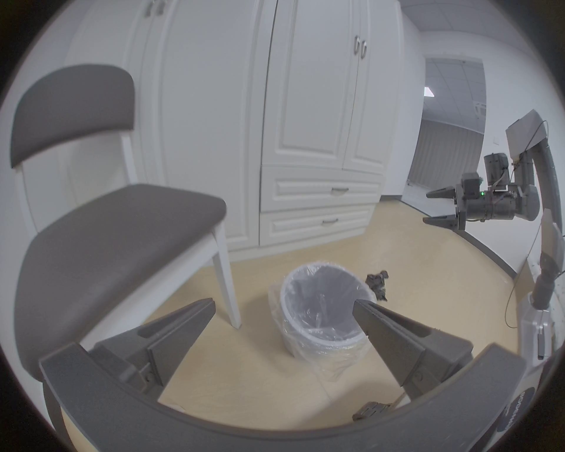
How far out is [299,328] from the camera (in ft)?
0.849

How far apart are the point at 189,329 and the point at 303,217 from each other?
69.7 centimetres

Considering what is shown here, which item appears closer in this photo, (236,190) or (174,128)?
(174,128)

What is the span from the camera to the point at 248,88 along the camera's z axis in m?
0.375

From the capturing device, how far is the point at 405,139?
149.3cm

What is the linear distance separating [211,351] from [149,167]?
61.3 cm

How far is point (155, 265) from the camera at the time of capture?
0.422ft

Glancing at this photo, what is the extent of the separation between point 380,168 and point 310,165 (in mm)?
518

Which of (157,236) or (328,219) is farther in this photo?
(328,219)

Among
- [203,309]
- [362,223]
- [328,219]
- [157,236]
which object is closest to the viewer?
[203,309]

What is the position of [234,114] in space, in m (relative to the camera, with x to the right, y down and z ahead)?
(-0.153, -0.356, 0.404)

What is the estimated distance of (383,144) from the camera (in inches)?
27.63

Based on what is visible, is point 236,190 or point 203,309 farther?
point 236,190

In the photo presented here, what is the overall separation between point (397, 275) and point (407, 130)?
1953 mm

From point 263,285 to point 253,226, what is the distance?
0.258 metres

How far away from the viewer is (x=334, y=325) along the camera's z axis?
1.260ft

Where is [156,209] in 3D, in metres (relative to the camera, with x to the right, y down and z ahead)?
(-0.191, -0.027, 0.191)

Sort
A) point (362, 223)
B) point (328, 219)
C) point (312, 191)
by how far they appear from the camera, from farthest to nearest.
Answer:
point (362, 223) → point (328, 219) → point (312, 191)

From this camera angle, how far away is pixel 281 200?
2.064 feet

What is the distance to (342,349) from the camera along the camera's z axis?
22.7 cm

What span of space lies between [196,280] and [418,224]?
2.111 meters

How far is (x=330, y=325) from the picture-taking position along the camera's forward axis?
399 millimetres

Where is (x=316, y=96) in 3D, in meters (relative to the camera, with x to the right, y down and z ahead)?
(0.127, -0.491, 0.459)
